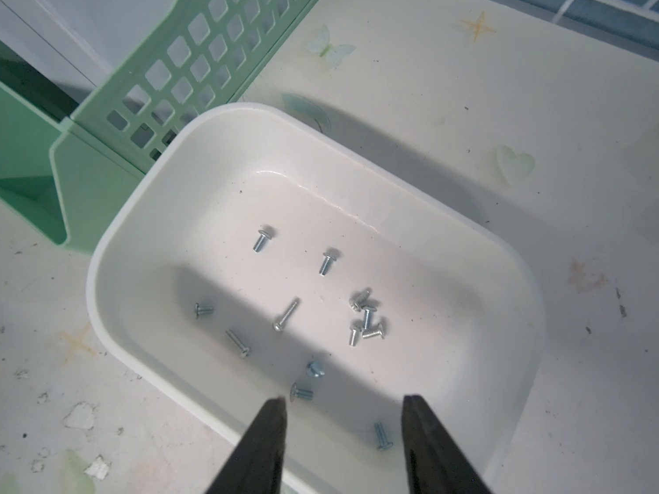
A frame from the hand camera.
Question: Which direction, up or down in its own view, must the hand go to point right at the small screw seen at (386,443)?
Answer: down

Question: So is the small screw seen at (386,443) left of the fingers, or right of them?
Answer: right

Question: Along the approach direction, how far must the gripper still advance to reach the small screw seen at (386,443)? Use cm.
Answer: ~6.6 centimeters

